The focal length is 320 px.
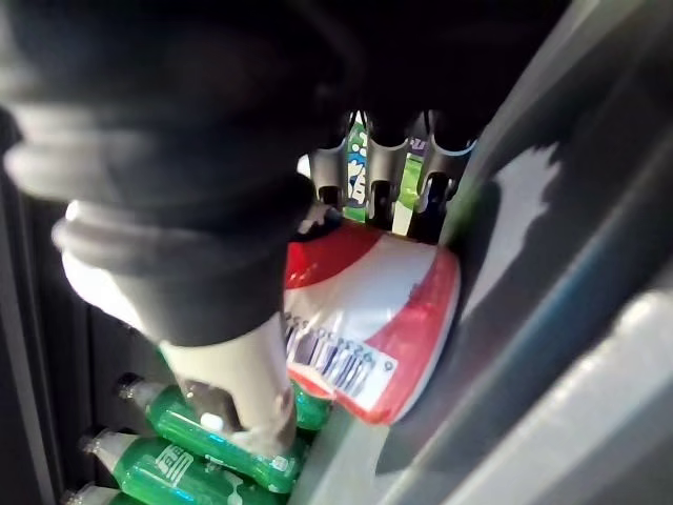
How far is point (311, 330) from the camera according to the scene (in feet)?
0.29

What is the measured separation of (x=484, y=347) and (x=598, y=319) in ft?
0.09

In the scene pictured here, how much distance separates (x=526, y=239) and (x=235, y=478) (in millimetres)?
288

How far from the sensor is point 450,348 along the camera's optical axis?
0.266ft

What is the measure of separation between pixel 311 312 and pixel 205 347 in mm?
31

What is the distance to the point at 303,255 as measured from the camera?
9.4cm

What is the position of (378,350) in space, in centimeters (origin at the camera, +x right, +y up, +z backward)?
(1.3, -2.3, -8.4)

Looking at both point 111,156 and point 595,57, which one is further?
point 595,57

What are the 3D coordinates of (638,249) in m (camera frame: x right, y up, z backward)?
(0.038, 0.002, -0.039)

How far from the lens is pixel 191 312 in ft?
0.20

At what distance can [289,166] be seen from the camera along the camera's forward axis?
55mm

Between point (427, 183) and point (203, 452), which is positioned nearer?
point (427, 183)

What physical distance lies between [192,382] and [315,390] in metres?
0.03

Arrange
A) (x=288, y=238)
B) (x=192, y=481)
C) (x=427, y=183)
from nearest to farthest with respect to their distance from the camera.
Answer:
(x=288, y=238), (x=427, y=183), (x=192, y=481)

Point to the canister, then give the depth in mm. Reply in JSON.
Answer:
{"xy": [368, 317], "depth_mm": 85}

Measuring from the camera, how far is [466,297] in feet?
0.28

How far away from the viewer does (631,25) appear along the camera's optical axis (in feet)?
0.21

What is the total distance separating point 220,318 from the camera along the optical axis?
0.206ft
